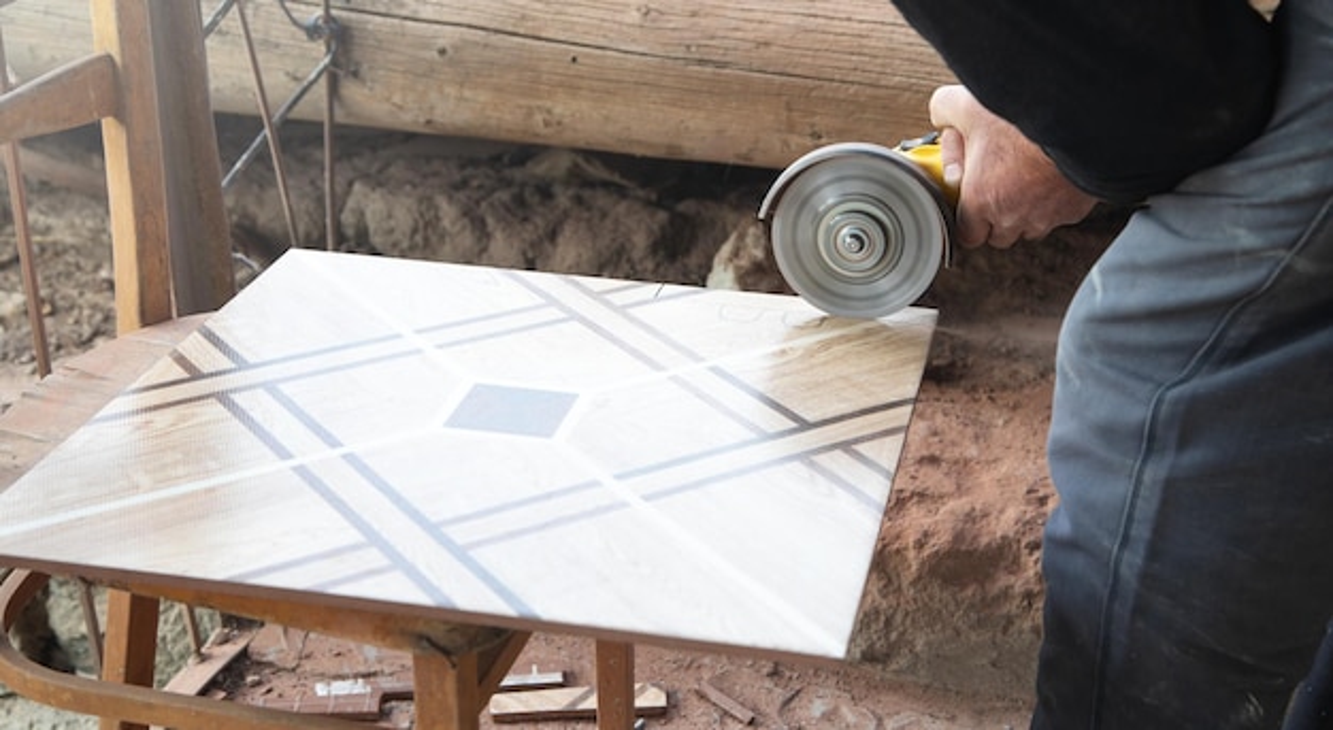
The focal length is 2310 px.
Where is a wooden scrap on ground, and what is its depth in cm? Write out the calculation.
Pixel: (211, 660)
Edge pixels: (175, 692), (254, 631)
Size in pixels = sqrt((254 - 175)**2 + (692 - 631)**2) = 100 px
True size ~ 9.3 cm
Depth = focal length * true size / size in pixels = 2310 * 9.3 / 100 = 214.8 cm
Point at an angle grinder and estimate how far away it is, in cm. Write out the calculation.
Pixel: (861, 224)
Edge pixels: (778, 260), (955, 192)
Size in pixels = sqrt((955 - 778)**2 + (260 - 192)**2) = 190 px
True size ~ 12.8 cm
Depth = focal length * true size / size in pixels = 2310 * 12.8 / 190 = 155.6 cm
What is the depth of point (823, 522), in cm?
133.2
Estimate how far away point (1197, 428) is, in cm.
136.1
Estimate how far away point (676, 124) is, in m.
2.231
